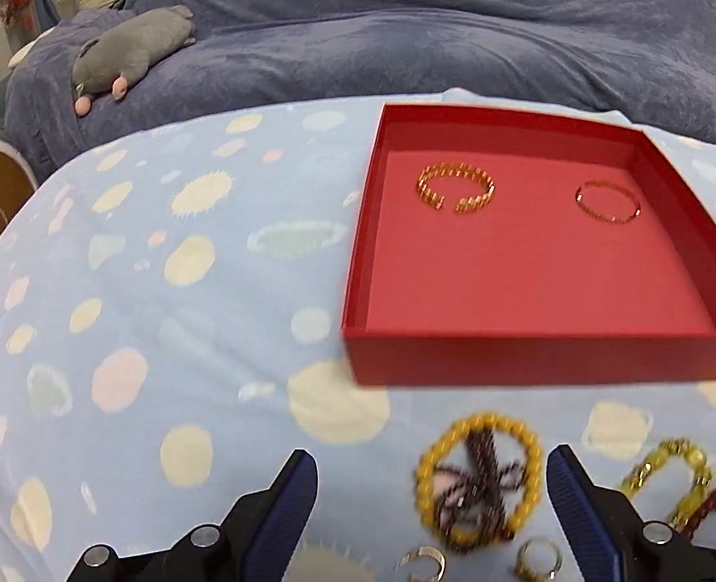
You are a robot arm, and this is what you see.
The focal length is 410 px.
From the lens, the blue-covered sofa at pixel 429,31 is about 81.7 centimeters away.
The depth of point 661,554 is 4.9 centimeters.
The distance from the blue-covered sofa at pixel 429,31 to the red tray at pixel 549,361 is 91.6 centimeters.
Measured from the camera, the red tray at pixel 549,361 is 17.2 centimeters away.
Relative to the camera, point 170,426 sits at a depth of 20.4 centimeters.
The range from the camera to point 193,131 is 46.4 centimeters.
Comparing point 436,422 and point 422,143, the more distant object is point 422,143.
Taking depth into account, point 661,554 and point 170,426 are 22.6 centimeters apart.
